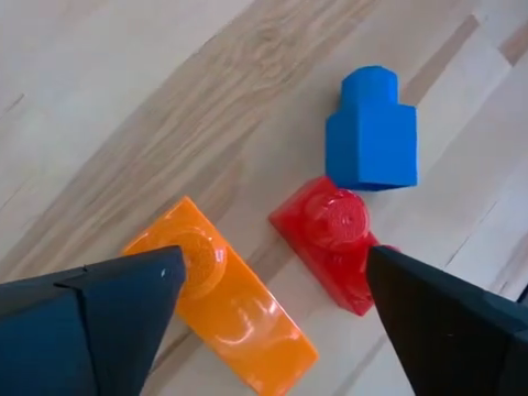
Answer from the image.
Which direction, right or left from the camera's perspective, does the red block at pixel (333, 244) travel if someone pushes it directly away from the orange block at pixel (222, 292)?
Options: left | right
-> right
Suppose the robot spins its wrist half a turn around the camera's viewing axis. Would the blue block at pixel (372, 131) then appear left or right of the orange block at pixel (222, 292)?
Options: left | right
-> left
